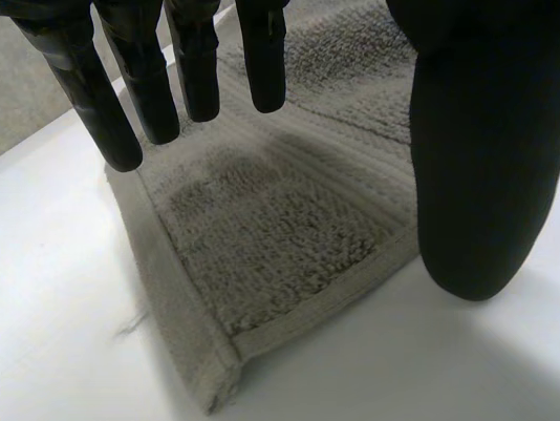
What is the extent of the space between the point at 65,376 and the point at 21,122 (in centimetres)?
57.4

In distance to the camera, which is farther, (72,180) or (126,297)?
(72,180)

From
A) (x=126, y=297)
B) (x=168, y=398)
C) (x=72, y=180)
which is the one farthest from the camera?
(x=72, y=180)

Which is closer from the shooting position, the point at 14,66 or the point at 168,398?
the point at 168,398

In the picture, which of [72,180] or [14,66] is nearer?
[72,180]

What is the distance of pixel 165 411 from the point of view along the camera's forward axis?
11.4 cm

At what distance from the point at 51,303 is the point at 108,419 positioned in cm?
8.2

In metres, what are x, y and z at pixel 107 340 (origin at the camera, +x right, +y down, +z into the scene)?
(-0.062, 0.047, 0.145)

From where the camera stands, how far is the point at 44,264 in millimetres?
214

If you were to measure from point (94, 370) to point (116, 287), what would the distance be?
4.0cm

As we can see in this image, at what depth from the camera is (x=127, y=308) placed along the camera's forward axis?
0.155m

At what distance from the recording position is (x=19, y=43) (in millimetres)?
563

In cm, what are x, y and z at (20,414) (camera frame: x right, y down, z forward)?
(-8.9, 7.0, 13.5)

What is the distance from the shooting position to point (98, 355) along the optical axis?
0.462 feet

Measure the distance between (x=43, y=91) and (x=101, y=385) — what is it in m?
0.592

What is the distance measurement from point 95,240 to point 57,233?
1.87 inches

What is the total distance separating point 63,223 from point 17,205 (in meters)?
0.107

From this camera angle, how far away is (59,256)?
8.43 inches

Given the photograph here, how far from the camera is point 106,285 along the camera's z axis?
17.2 centimetres

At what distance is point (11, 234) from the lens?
273mm

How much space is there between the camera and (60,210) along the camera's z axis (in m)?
0.264

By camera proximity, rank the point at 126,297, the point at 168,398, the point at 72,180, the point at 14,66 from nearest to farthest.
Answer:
the point at 168,398 < the point at 126,297 < the point at 72,180 < the point at 14,66

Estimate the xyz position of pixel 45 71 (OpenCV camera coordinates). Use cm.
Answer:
(-33.6, -19.8, 58.7)
